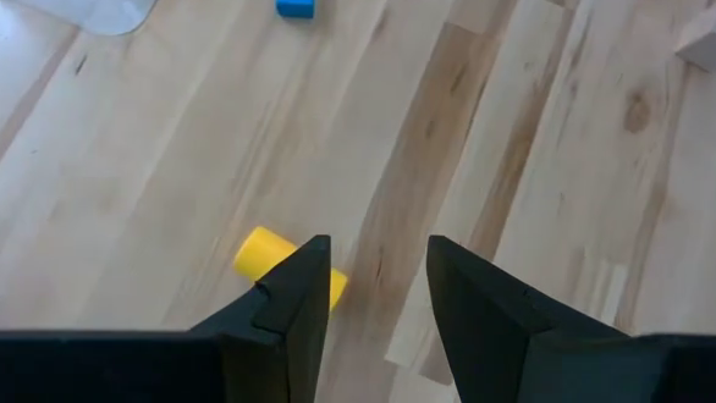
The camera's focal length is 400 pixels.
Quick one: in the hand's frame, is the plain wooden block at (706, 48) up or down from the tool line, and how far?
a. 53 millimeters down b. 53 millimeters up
b. 53 millimeters up

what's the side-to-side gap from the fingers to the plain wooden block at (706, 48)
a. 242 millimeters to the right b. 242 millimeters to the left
a. 242 millimeters to the right

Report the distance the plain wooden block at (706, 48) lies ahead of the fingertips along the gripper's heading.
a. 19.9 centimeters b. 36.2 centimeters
a. 19.9 centimeters

